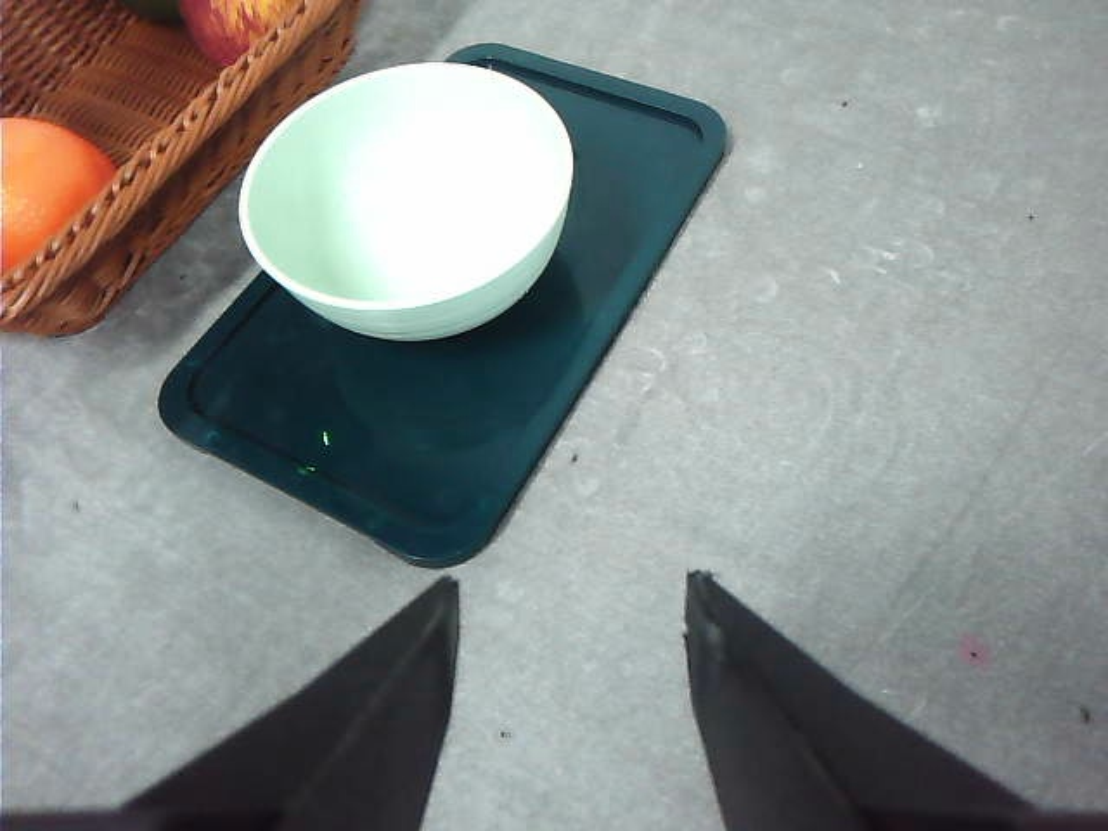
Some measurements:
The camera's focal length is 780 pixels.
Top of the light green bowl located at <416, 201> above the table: 0.06 m
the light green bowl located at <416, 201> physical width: 0.13 m
